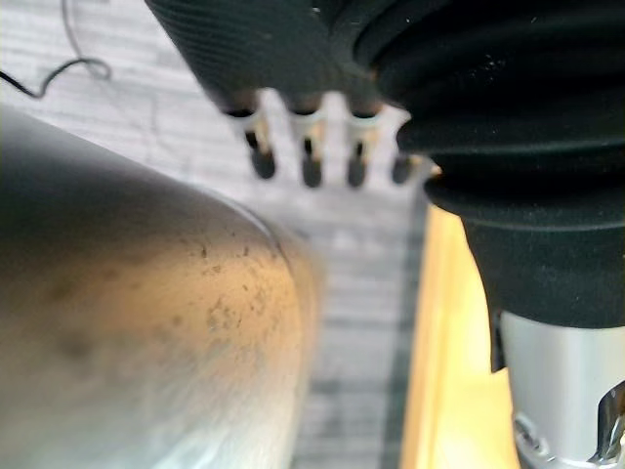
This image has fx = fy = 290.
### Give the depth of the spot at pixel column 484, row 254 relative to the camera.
7.3 centimetres

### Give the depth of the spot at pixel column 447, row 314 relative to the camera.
38.1 centimetres

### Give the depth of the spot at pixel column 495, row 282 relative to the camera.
7.4 centimetres

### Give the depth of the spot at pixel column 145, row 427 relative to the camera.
6.9 centimetres

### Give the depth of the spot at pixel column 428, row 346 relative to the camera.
37.8 centimetres

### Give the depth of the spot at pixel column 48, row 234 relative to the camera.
7.4 centimetres

